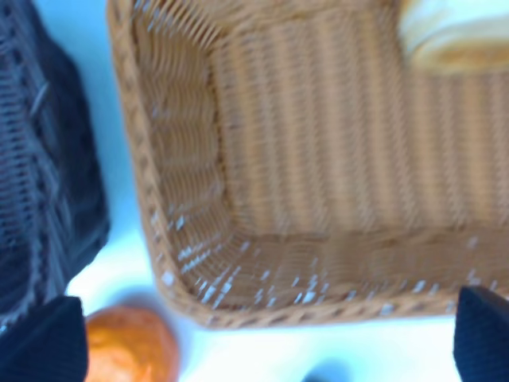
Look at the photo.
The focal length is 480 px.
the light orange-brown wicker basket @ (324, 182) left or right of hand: right
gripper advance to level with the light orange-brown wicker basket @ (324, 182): 18 cm
